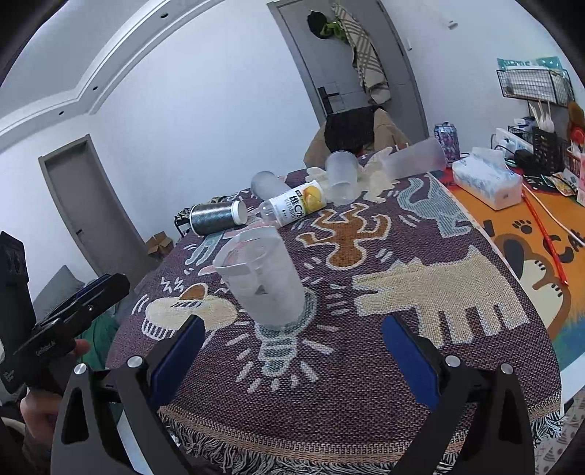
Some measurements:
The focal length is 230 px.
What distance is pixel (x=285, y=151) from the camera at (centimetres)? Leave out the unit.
177.1

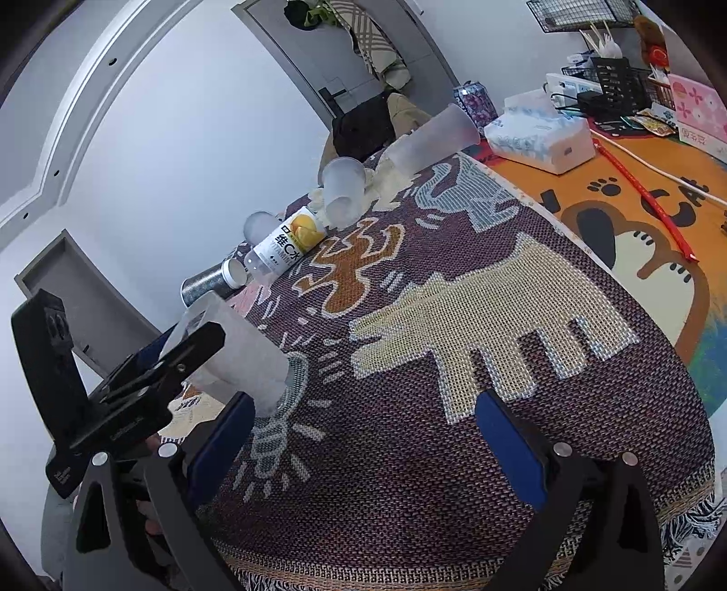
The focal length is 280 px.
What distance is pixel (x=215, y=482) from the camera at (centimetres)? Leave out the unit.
7.0

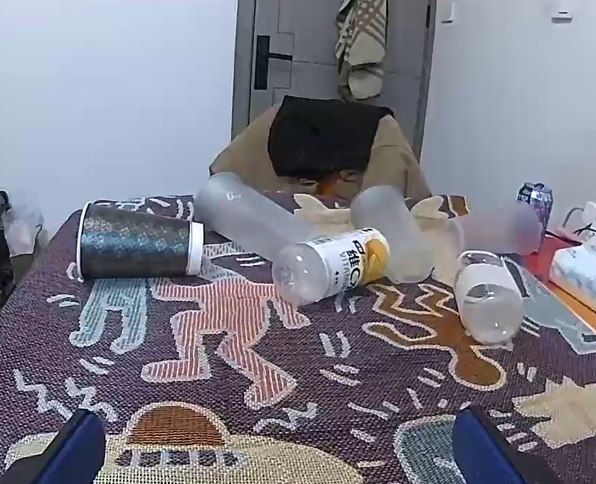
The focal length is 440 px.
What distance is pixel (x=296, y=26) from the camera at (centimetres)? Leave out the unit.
171.0

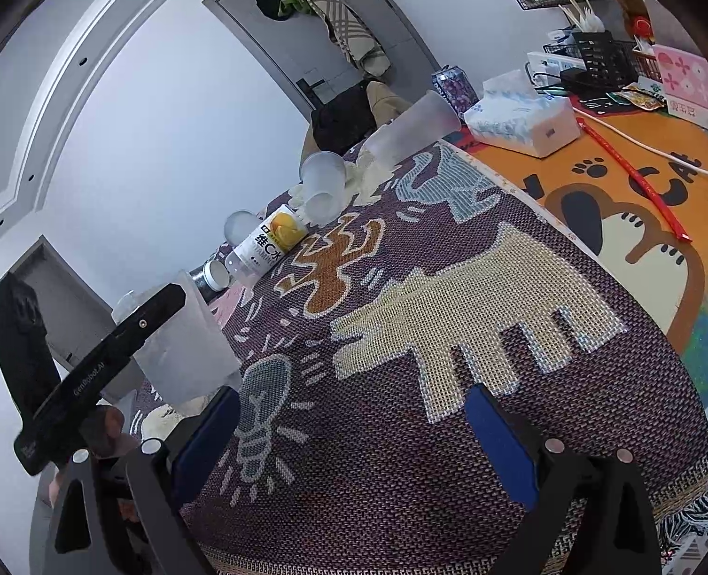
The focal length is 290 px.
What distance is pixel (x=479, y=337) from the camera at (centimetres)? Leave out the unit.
15.9

